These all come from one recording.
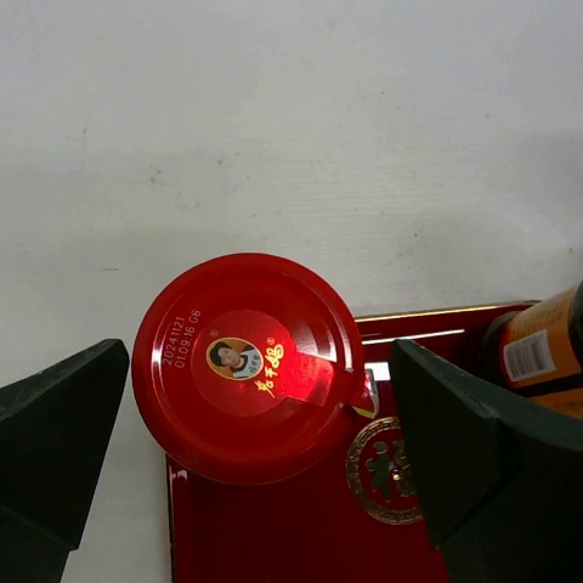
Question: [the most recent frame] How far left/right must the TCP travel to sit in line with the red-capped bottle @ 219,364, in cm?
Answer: Left 0.9 cm

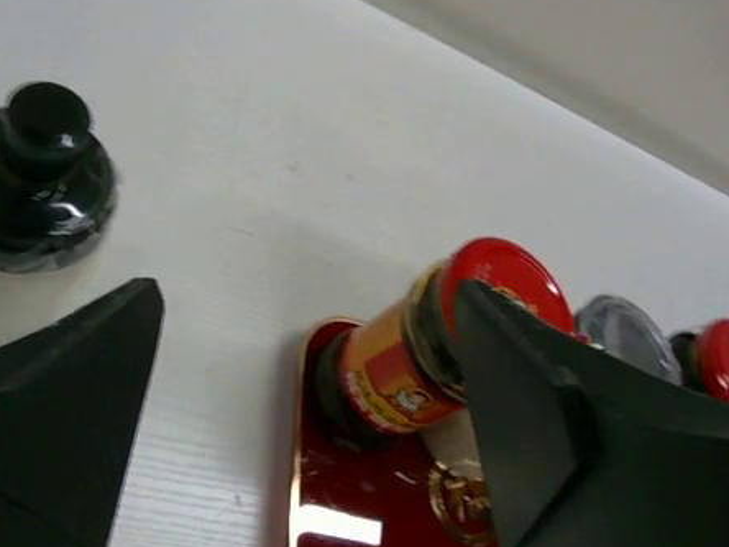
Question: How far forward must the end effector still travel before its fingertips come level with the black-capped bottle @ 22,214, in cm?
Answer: 5.0 cm

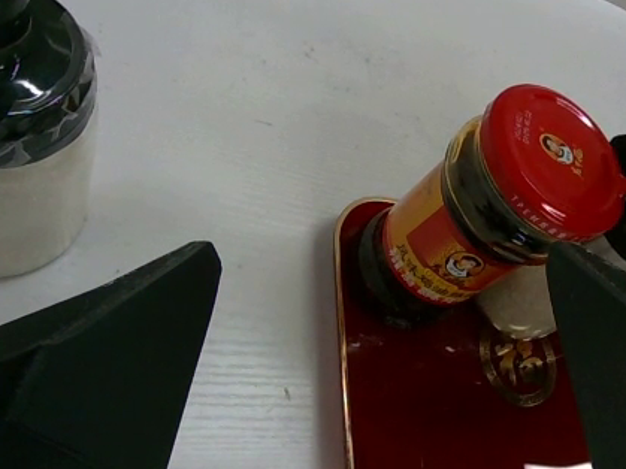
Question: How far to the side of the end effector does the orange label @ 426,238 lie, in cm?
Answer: Right 1.7 cm

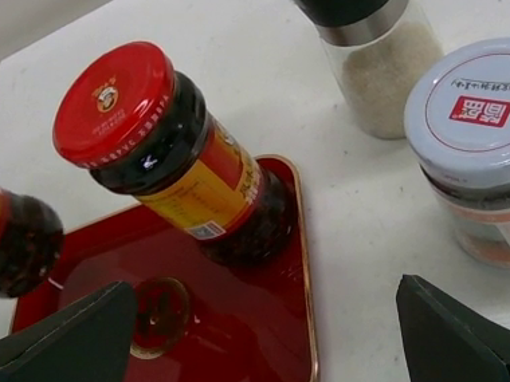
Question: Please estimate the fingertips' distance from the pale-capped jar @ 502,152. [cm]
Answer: 9.6 cm

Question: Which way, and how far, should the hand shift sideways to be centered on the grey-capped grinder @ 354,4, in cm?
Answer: Right 3.9 cm

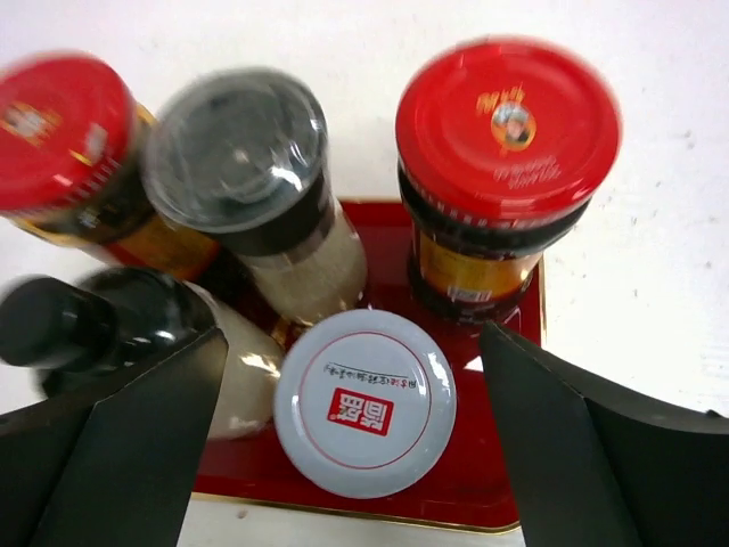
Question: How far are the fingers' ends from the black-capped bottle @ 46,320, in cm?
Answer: 8.7 cm

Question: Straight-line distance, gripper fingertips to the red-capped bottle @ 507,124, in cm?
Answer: 8.1 cm

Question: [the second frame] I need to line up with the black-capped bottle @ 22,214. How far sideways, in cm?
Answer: Left 9.2 cm

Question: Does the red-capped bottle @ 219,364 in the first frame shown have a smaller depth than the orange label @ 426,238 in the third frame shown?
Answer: Yes

